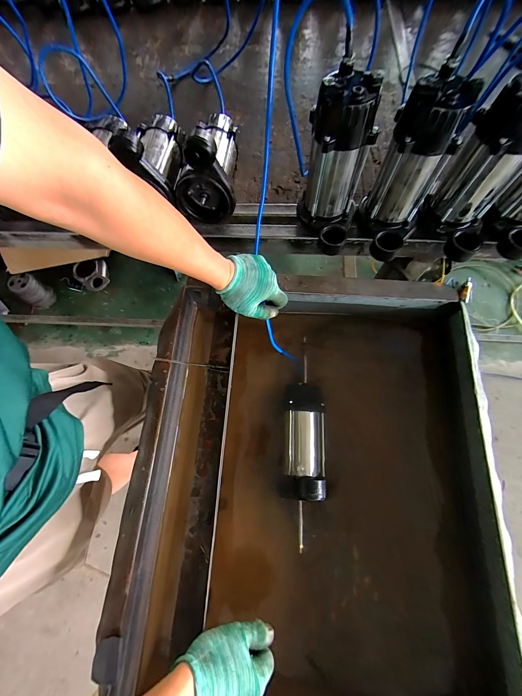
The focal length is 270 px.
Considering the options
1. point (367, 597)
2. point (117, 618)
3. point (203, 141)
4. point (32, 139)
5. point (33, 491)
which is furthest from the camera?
point (367, 597)

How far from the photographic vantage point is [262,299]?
0.463 m

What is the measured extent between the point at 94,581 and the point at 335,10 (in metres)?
2.234

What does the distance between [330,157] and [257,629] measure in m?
0.699

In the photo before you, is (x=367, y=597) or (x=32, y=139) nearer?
(x=32, y=139)

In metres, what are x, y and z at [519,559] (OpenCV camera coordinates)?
(0.983, 0.805, 1.007)

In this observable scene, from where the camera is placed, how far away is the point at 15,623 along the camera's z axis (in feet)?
3.393

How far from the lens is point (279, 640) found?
50.7 centimetres

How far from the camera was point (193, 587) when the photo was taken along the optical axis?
385 millimetres

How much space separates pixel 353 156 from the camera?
0.437 m

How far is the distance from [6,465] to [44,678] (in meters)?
1.314

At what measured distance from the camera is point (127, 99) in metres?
0.850

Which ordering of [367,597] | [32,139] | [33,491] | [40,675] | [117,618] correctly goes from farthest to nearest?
[40,675], [367,597], [117,618], [33,491], [32,139]

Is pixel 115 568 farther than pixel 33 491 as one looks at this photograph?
Yes

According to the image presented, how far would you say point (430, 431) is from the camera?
56.6 centimetres

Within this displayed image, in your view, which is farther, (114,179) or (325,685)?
(325,685)

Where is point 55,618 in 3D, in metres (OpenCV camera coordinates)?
(-0.778, 1.026, 1.004)

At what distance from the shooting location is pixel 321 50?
2.768 feet

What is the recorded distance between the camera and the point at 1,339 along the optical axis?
0.303 m

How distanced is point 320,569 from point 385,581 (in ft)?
0.410

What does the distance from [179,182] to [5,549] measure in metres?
0.623

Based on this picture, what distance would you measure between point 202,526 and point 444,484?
460mm

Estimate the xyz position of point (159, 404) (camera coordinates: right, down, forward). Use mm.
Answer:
(-181, 102, 473)
